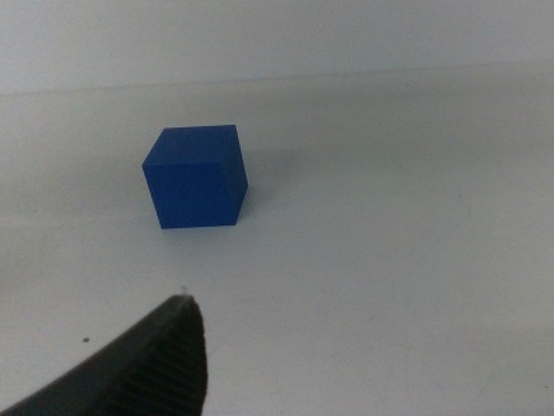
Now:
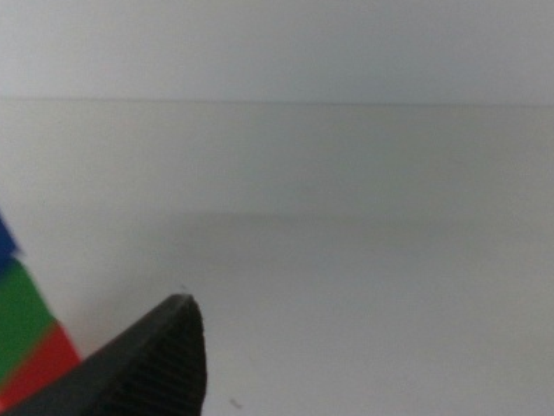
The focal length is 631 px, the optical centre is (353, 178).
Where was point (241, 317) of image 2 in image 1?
[90, 265]
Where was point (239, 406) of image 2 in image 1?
[85, 341]
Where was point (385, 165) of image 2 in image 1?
[247, 129]
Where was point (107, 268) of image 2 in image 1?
out of view
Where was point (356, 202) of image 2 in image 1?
hidden
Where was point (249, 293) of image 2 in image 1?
[100, 245]
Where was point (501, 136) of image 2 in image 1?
[360, 98]
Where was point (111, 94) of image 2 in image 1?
out of view
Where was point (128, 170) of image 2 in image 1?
out of view
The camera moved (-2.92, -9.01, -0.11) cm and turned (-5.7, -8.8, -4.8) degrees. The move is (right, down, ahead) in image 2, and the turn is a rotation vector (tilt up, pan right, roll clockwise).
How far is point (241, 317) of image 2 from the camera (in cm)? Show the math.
In image 1: (90, 265)
Lens distortion: small
With the camera's turn undone = (90, 265) rotated by (5.7, 8.8, 4.8) degrees = (196, 182)
Shift in y = 182 - 317 = -135 px
Pixels from centre = 182 - 178 = 4 px
Depth = (focal length * move down - pixels from centre * move ahead) / shift = (631 * (-9.01) - 4 * (-0.11)) / (-135) = (-5685.31 - (-0.44)) / (-135) = -5684.87 / (-135) = 42.1 cm
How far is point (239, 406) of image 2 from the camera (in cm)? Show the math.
In image 1: (85, 341)
Lens distortion: small
With the camera's turn undone = (85, 341) rotated by (5.7, 8.8, 4.8) degrees = (188, 252)
Shift in y = 252 - 406 = -154 px
Pixels from centre = 252 - 178 = 74 px
Depth = (focal length * move down - pixels from centre * move ahead) / shift = (631 * (-9.01) - 74 * (-0.11)) / (-154) = (-5685.31 - (-8.14)) / (-154) = -5677.17 / (-154) = 36.9 cm
